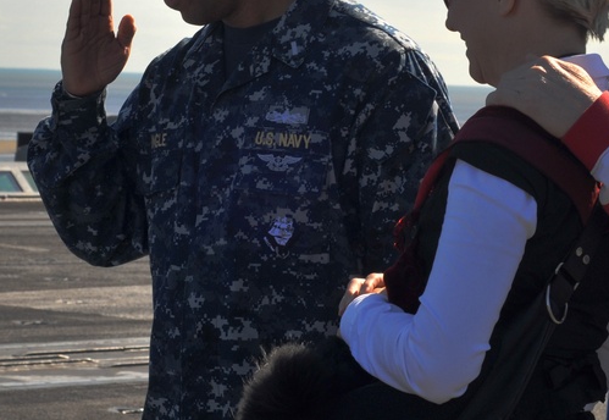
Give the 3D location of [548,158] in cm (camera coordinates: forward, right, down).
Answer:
(222, 34, -7)

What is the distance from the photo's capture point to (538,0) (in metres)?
2.37

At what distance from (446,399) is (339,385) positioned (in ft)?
0.69

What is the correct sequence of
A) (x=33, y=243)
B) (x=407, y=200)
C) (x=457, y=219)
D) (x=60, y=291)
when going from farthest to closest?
(x=33, y=243) > (x=60, y=291) > (x=407, y=200) > (x=457, y=219)

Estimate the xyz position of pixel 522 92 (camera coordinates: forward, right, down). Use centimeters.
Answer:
(225, 31, -17)

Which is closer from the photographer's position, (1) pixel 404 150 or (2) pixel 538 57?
(2) pixel 538 57

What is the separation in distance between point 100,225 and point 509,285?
154 centimetres

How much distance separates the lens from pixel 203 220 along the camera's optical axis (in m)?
3.22

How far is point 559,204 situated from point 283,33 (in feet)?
3.79

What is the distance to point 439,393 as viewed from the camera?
217 centimetres

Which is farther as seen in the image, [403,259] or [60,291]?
[60,291]

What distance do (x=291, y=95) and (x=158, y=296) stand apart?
52 centimetres

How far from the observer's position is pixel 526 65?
7.59 ft

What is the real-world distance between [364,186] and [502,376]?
3.21ft

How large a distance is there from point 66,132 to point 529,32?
1363 millimetres

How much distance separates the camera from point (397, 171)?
3.10 metres

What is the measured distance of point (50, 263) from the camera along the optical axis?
651 inches

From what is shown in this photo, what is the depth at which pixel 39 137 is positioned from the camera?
3.54 metres

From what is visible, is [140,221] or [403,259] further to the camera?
[140,221]

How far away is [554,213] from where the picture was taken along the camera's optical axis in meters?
2.22

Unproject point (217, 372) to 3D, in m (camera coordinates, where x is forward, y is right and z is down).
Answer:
(3.14, -0.17, 0.33)

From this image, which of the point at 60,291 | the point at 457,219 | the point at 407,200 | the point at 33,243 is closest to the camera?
the point at 457,219

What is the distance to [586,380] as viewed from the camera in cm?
232
